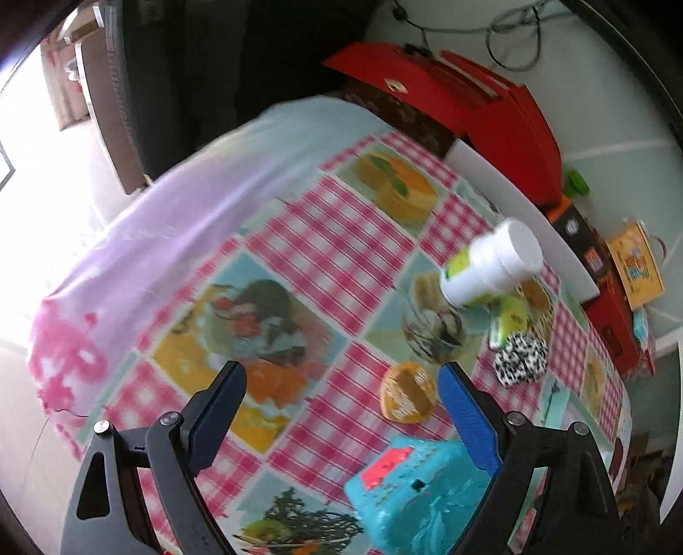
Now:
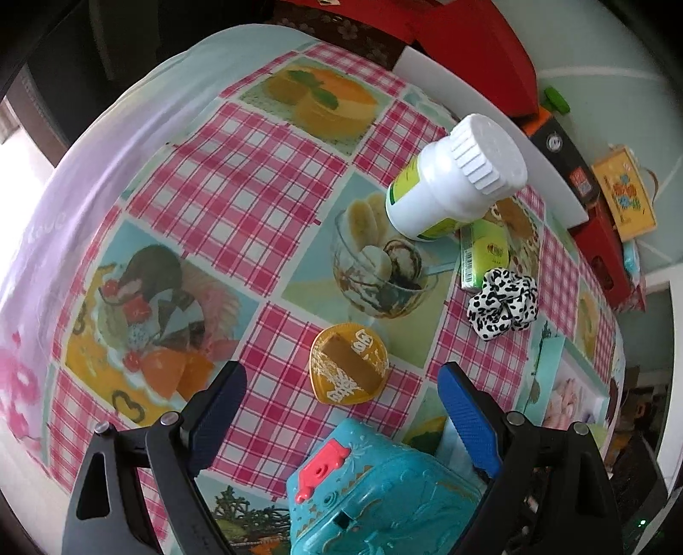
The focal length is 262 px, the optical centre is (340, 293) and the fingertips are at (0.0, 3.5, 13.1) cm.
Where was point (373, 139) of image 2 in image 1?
[433, 226]
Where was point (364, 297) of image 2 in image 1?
[421, 346]
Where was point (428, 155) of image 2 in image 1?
[477, 247]
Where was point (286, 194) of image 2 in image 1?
[371, 261]
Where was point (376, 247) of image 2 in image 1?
[432, 311]
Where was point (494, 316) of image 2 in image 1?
[514, 368]
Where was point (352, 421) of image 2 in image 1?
[406, 436]
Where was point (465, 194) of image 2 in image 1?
[499, 277]
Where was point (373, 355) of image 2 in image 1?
[427, 387]
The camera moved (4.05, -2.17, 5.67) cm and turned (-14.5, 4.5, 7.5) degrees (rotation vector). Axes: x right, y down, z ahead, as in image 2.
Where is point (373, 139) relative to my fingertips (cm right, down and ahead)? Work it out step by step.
Match in image 1: (433, 226)
Lens distortion: too large to triangulate
Depth by eye ≈ 20.1 cm
Right of the camera ≈ 2.9 cm
Down from the camera ≈ -13.5 cm
Offset = (right, down, depth) - fingertips = (2.9, -13.5, 20.1) - (0.0, 3.5, 13.1) = (2.9, -17.0, 7.0) cm
If I closed now, would that point be between the fingertips? no
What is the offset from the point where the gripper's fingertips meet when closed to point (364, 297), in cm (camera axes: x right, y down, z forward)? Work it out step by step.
Match in image 1: (421, 346)
Lens distortion: too large to triangulate
Depth by eye ≈ 17.6 cm
Right of the camera = (x - centre x) · depth / focal length = (364 - 340) · 17.6 / 262 = 1.6 cm
Down from the camera = (y - centre y) · depth / focal length = (297 - 293) · 17.6 / 262 = 0.3 cm
Offset = (right, down, depth) - fingertips = (1.6, 0.3, 17.6) - (0.0, 3.5, 13.1) = (1.6, -3.2, 4.5) cm
If I closed now, would that point be between the fingertips? no
